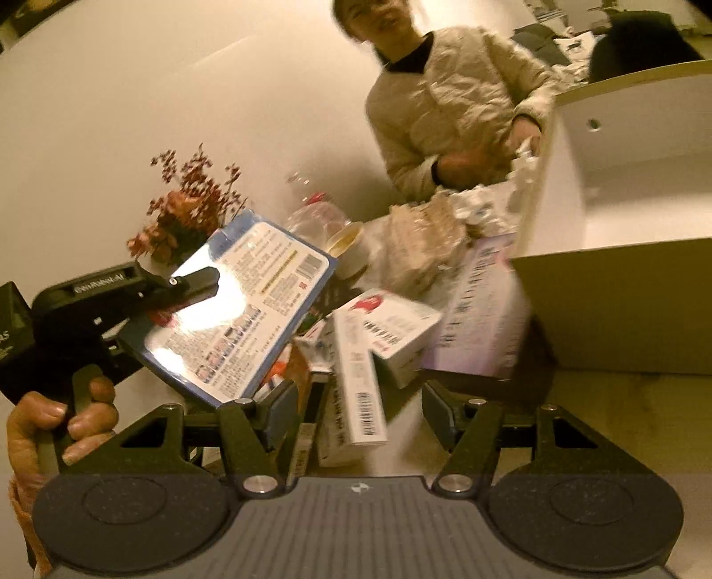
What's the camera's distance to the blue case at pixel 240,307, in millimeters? 191 mm
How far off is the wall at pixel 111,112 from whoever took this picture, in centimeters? 51.6 cm
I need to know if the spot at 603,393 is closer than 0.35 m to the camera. yes
